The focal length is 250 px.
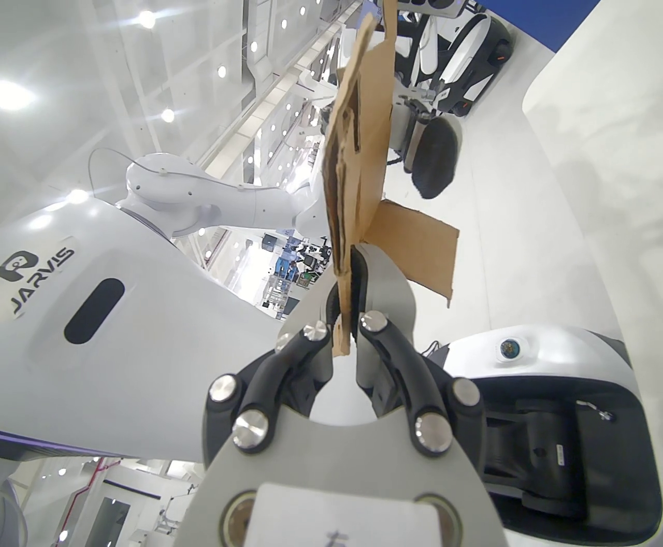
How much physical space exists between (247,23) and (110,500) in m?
9.092

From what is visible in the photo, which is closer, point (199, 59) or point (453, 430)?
point (453, 430)

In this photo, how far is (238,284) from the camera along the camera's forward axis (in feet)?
17.659

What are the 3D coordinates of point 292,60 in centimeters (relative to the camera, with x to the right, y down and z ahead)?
(-116.5, -508.0, 595.1)

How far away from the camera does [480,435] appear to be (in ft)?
0.197

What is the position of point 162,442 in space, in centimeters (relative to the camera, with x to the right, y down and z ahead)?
(-19.7, 19.8, 25.7)

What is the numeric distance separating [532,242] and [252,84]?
6.510m

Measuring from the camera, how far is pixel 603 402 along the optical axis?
0.446 metres

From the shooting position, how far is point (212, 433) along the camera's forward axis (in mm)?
61

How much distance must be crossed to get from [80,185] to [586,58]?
16.070 feet

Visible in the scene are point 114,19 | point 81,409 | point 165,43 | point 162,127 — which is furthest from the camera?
point 162,127

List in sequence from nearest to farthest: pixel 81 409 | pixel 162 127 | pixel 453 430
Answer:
pixel 453 430 < pixel 81 409 < pixel 162 127

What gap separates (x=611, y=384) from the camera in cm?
41.0

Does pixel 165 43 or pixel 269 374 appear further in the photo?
pixel 165 43

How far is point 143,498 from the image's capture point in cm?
382.1

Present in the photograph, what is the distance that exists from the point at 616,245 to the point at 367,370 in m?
0.308

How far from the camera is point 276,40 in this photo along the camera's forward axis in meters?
5.330

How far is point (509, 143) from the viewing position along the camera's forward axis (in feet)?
4.858

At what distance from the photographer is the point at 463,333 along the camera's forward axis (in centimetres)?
122.2

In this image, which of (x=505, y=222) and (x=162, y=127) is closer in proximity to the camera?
(x=505, y=222)

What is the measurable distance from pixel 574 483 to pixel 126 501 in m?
6.389

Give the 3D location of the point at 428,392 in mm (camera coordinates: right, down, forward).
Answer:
(24, 34, 65)

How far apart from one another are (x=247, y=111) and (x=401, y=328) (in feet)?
22.280
